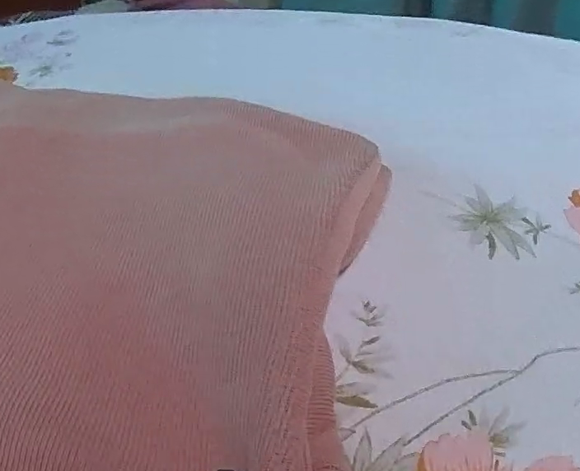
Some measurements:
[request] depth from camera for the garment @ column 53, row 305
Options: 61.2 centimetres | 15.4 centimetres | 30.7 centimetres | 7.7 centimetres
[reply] 15.4 centimetres
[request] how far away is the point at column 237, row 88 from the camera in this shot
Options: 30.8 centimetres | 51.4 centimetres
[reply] 30.8 centimetres
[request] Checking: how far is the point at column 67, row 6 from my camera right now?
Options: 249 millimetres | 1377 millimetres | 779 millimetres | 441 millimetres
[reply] 1377 millimetres
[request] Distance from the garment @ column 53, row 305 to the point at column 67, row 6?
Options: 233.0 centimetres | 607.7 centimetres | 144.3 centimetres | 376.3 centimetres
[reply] 144.3 centimetres
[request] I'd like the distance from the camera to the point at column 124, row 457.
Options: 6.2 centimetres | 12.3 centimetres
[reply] 12.3 centimetres
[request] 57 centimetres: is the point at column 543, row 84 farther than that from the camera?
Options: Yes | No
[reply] No
